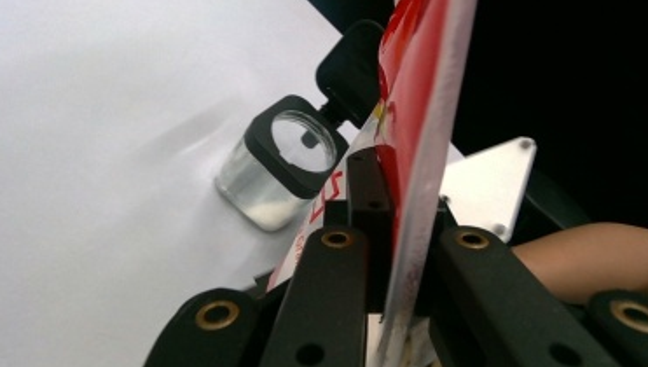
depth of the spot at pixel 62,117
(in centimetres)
28.6 centimetres
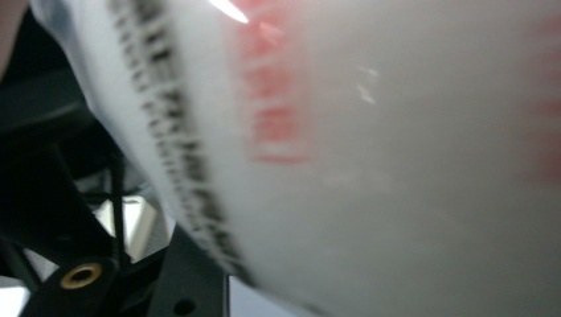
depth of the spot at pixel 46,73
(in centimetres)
24.6 centimetres
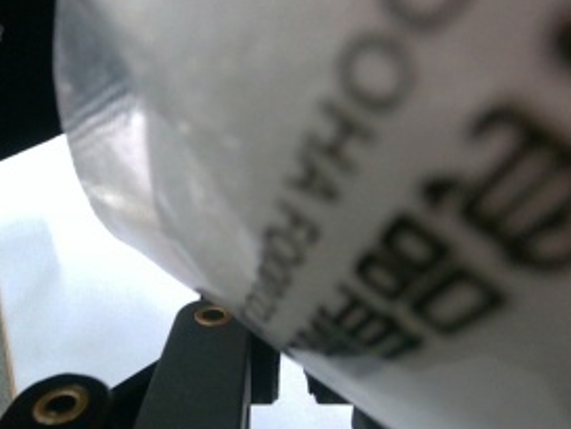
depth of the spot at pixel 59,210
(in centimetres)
30.9 centimetres
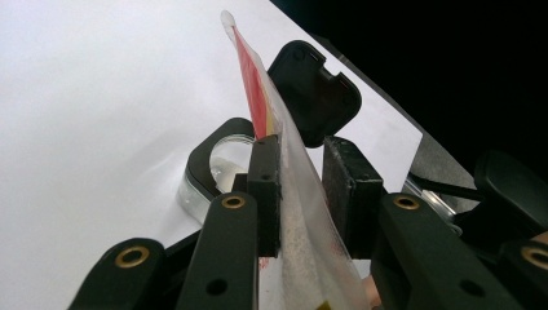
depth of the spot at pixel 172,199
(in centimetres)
27.2 centimetres
